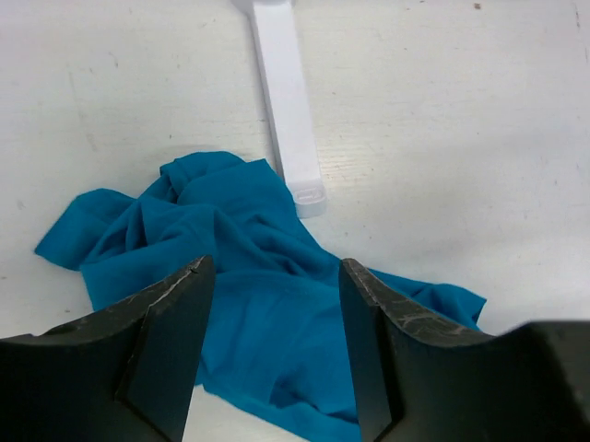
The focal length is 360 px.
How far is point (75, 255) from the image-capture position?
0.803 feet

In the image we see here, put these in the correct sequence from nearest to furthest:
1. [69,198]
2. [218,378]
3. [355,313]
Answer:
[355,313]
[218,378]
[69,198]

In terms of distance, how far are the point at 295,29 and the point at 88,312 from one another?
261 millimetres

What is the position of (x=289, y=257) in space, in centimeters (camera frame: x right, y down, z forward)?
(0.1, 2.3, 25.7)

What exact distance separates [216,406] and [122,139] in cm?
21.8

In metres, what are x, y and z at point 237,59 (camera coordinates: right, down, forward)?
(-0.040, -0.129, 0.282)

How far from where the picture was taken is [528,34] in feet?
1.11

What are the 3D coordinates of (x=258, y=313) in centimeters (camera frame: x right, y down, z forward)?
(-1.7, 5.3, 21.4)

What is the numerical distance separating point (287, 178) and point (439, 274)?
16.7cm

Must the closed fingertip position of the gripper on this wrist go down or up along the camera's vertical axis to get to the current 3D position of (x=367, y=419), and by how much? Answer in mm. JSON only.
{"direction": "down", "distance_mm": 36}

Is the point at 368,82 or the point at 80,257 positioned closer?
the point at 80,257

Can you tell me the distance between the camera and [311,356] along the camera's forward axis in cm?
25.0

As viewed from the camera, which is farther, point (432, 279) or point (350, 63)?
point (432, 279)

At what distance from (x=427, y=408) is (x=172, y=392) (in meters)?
0.07

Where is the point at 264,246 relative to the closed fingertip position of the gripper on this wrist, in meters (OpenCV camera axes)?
(-0.011, -0.002, 0.097)

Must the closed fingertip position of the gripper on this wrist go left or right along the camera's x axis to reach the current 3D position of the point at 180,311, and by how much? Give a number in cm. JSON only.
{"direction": "left", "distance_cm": 2.7}

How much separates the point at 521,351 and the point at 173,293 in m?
0.09

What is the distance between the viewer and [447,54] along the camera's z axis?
0.32 metres

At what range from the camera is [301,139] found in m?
0.28

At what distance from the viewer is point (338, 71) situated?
11.81 inches

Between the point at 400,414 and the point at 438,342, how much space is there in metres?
0.02

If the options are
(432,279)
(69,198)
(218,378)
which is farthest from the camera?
(432,279)

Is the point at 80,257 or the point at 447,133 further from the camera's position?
the point at 447,133

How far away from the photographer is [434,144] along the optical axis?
32.1 centimetres

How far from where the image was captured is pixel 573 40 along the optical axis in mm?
350

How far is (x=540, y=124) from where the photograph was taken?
34.5 cm

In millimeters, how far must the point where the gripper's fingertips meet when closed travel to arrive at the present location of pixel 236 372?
95
